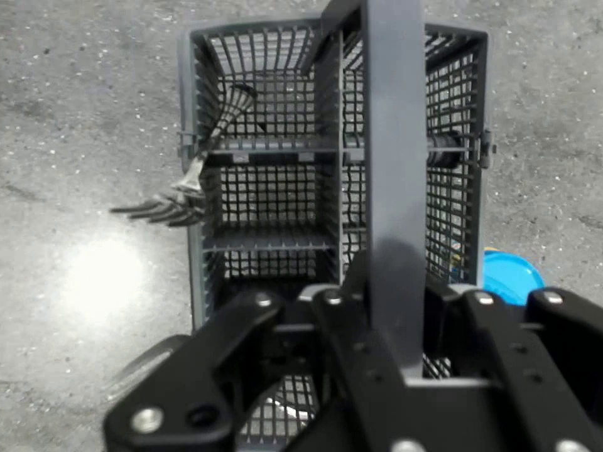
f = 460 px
Camera distance of the handle at [397, 157]? Round it. Tell me briefly. If something is missing from the image, reply "missing". -> Maybe 5 inches.
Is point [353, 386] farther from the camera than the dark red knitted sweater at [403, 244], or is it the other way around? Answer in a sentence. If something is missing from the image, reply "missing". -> missing
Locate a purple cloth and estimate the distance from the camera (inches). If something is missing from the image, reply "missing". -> missing
